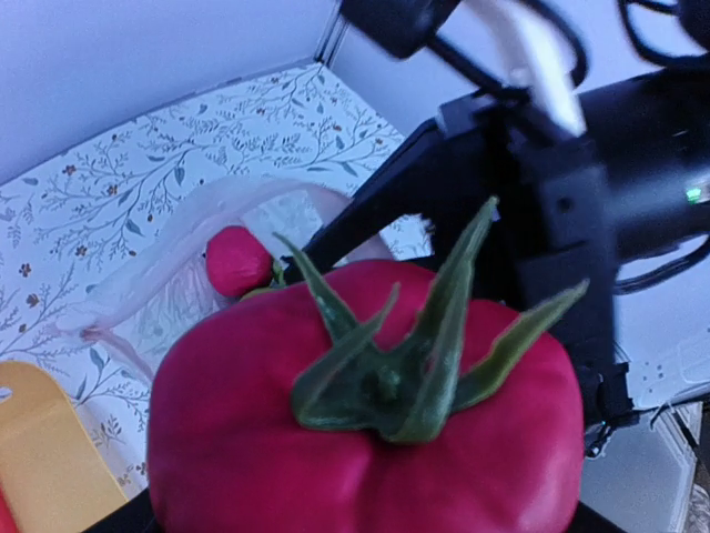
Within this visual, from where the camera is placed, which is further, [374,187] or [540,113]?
[374,187]

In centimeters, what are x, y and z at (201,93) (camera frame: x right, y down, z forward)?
(-23.8, -26.5, 52.6)

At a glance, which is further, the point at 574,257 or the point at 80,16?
the point at 80,16

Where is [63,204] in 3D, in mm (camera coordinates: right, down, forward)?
(-349, -69, 364)

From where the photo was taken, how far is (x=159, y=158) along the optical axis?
1.455 feet

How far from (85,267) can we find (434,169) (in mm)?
407

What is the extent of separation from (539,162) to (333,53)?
0.76 meters

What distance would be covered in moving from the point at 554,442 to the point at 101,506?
1.256ft

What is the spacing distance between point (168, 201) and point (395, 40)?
414 millimetres

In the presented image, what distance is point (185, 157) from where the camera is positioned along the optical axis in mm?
459

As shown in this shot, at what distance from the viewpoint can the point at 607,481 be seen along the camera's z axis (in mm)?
462

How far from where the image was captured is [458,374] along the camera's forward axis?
6.1 cm

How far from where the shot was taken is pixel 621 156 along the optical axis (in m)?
0.08

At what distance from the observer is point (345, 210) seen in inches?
4.64

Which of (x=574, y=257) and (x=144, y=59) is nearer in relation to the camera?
(x=574, y=257)

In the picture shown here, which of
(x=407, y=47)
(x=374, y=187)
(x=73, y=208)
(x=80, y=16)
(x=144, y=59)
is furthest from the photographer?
(x=144, y=59)

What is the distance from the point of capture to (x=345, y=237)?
0.12m

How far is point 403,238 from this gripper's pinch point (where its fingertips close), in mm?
449

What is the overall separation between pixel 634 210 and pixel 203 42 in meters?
0.57

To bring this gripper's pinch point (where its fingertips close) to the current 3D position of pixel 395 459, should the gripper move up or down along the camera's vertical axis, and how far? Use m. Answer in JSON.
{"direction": "up", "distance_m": 0.021}

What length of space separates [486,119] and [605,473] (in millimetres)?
668

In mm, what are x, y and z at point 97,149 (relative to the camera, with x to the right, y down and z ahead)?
(-341, -150, 412)

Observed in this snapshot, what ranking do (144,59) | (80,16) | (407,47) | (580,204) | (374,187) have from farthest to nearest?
(144,59) > (80,16) > (374,187) > (407,47) > (580,204)

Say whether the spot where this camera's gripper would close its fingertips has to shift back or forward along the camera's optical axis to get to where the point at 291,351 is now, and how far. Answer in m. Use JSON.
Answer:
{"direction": "back", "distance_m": 0.027}

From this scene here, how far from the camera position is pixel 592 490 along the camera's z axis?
1.456 feet

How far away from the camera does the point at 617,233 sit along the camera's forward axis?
8.1 cm

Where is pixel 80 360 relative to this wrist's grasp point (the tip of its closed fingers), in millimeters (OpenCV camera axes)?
(-273, 47, 210)
